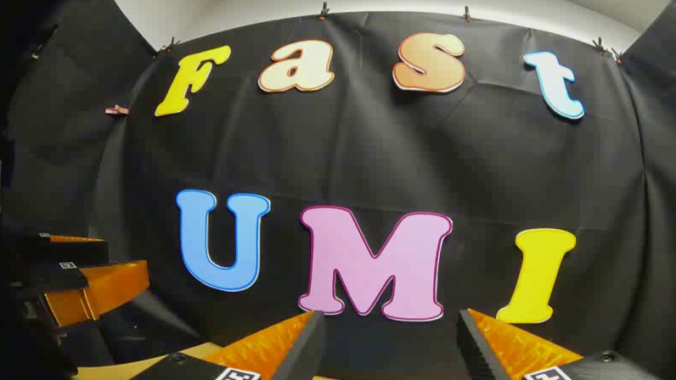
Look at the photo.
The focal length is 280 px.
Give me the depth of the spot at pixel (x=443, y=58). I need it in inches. 25.6 in.
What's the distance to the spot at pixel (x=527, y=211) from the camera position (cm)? About 54.1 cm.
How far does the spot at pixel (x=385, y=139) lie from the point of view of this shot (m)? Approximately 0.648 m.
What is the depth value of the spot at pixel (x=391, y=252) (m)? I'd say 0.607 m.
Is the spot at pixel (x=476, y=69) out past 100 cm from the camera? No
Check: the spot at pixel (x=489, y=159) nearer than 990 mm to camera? Yes
